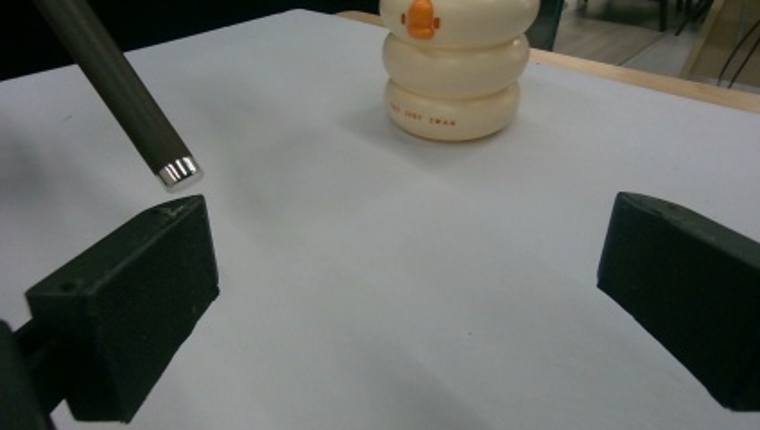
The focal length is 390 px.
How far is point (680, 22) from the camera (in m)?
2.765
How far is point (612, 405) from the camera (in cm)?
13.9
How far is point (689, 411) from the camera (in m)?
0.137
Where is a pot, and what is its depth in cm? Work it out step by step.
Position in the image: (454, 68)
Opposite edges: (386, 70), (522, 70)
Apparent size = 522 − 386 = 136 px
Actual size ≈ 9.1 cm
Depth = focal length × actual size ÷ apparent size = 390 × 9.1 ÷ 136 = 26.1 cm
